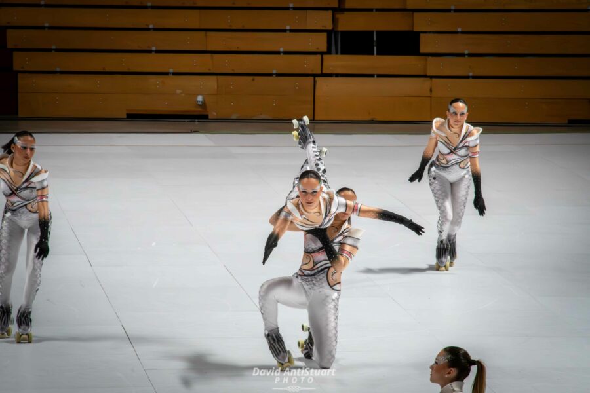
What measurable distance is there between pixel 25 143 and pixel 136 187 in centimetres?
1091

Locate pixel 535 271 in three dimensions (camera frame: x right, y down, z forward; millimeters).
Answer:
(2176, 678, 17062)

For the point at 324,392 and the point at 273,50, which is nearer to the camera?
the point at 324,392

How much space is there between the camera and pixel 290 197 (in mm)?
12875

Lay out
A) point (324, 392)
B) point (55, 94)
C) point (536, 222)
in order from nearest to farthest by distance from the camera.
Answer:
point (324, 392) < point (536, 222) < point (55, 94)

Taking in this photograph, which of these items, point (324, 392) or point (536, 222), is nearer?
point (324, 392)

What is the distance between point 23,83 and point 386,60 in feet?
21.6

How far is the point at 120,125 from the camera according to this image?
32.9 meters

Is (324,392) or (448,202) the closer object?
(324,392)

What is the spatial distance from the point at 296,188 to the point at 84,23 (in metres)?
21.3

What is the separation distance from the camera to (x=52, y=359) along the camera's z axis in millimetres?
12375

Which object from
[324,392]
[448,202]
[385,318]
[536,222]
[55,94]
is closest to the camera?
[324,392]

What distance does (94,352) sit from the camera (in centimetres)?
1270

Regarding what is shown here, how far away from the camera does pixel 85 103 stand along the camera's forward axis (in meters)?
33.9

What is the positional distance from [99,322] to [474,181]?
4329 mm

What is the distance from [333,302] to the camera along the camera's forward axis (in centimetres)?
1179

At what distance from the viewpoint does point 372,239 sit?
1945 cm

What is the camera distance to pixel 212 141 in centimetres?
3008

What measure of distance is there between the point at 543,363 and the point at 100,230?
765cm

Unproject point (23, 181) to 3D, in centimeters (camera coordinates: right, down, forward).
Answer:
(-180, -10, 1252)

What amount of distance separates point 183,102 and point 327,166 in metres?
8.29

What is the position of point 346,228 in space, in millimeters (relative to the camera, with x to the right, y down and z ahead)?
(335, 207, 12305)

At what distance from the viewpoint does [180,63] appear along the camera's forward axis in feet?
112
